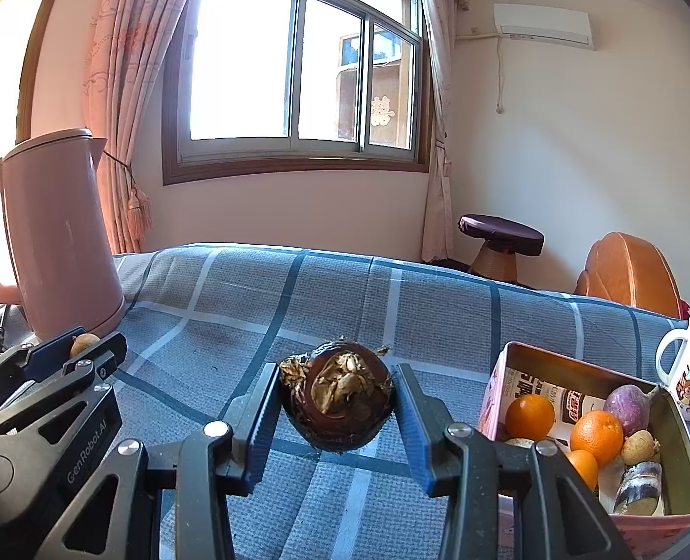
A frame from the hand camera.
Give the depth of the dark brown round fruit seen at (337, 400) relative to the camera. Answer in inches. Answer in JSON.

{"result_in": 4}

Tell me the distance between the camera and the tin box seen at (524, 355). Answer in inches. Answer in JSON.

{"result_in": 9}

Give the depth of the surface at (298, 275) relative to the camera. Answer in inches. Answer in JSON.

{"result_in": 12}

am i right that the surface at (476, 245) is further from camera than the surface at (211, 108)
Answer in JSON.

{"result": true}

